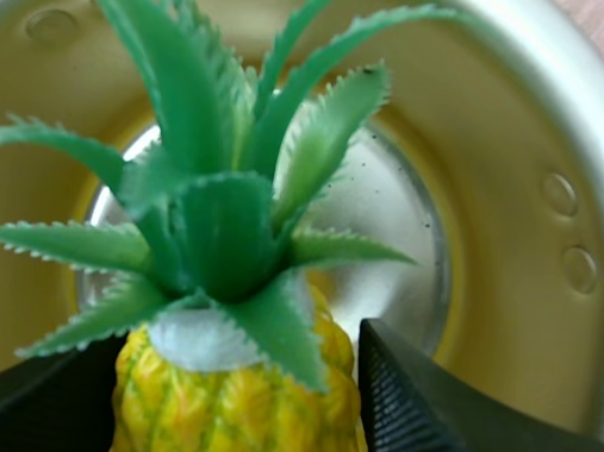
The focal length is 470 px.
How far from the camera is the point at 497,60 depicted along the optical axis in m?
0.080

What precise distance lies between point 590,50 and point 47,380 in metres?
0.107

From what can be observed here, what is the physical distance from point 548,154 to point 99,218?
0.417 feet

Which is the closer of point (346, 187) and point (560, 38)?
point (560, 38)

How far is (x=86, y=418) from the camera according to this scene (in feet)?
0.313

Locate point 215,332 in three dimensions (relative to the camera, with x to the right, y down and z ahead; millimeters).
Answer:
(-16, 20, 88)

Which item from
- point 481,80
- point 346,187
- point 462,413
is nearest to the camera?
point 462,413

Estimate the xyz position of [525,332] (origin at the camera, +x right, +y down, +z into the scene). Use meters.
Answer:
(0.053, 0.025, 0.110)

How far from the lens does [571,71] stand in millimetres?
74

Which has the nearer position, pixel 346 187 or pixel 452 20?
pixel 452 20

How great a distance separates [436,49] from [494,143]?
0.081 ft

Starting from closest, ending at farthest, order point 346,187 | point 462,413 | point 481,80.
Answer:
point 462,413 < point 481,80 < point 346,187

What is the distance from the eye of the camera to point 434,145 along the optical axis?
0.423 ft

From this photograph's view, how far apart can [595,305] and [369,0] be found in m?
0.071

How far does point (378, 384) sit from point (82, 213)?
104 millimetres

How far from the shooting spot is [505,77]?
0.083m

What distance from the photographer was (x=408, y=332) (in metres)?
0.149

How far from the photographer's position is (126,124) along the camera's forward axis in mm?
136

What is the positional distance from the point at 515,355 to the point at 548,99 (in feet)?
0.215

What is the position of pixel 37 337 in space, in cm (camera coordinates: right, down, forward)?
(-7.9, 3.3, 13.7)

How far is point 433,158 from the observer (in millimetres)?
135

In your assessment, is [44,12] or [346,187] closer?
[44,12]

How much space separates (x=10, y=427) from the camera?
7.3cm
